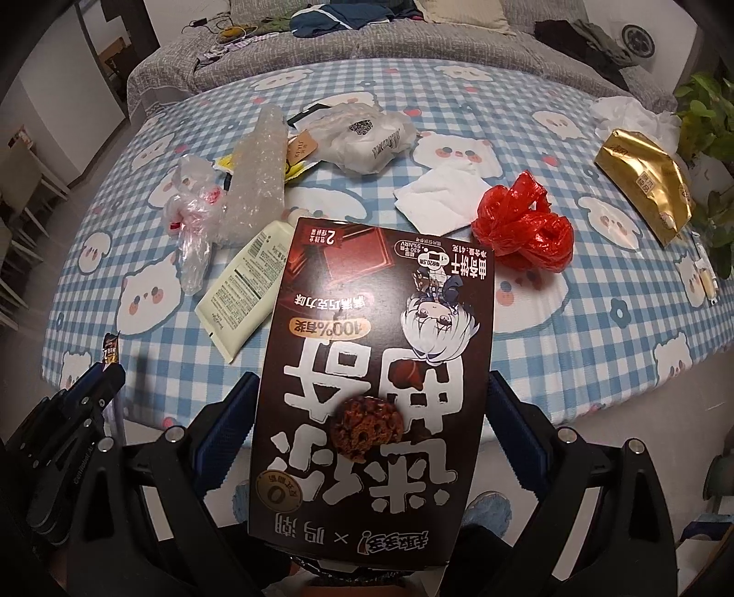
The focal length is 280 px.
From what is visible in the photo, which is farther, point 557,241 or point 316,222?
point 557,241

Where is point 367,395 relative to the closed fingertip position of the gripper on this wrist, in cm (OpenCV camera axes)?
(-0.4, -0.1, -2.9)

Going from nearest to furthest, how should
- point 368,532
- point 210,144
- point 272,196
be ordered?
point 368,532 → point 272,196 → point 210,144

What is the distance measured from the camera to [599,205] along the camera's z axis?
0.790ft

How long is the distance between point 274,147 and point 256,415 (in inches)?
7.76

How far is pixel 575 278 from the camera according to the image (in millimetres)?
206

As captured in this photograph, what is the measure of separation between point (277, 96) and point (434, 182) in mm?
319

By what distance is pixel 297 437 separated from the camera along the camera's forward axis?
0.095 m

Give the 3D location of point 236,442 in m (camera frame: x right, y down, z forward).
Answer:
(-0.049, 0.051, 0.083)

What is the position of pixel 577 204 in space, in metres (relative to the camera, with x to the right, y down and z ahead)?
(0.224, -0.104, 0.240)

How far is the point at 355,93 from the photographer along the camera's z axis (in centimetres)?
33.0

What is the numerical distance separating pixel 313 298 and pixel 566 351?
19.3cm

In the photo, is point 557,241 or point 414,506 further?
point 557,241

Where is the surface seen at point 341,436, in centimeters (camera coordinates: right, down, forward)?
(-1.2, 5.1, 9.6)

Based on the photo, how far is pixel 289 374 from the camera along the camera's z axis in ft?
0.336

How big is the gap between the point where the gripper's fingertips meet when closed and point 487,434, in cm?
10.2

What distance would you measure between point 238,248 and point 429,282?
0.612 ft

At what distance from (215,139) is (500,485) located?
0.871 m

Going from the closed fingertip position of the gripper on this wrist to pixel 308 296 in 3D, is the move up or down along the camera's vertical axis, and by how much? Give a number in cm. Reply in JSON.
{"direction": "up", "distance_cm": 3.8}

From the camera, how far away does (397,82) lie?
34.4 cm

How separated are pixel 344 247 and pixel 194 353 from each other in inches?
6.49

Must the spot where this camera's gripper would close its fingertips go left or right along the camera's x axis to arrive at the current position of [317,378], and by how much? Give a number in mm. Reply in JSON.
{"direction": "left", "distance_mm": 22}

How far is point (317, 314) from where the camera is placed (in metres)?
0.109

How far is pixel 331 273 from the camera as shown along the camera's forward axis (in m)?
0.114

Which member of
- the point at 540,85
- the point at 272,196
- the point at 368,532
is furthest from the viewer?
the point at 540,85

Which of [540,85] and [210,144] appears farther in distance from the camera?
[540,85]

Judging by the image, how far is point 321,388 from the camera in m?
0.101
